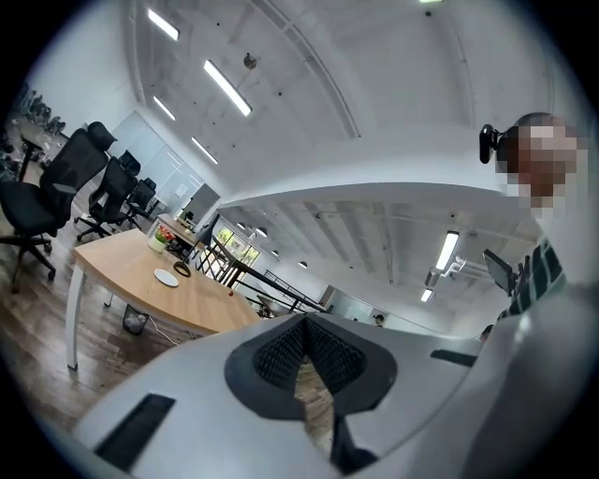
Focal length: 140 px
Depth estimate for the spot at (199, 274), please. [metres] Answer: 1.073 metres
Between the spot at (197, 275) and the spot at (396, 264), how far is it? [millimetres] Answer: 5167 millimetres
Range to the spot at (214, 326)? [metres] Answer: 0.584 metres
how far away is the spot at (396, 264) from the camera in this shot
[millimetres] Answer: 4210 millimetres
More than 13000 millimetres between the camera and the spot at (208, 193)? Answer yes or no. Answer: no
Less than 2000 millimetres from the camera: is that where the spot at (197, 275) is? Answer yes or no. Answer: yes
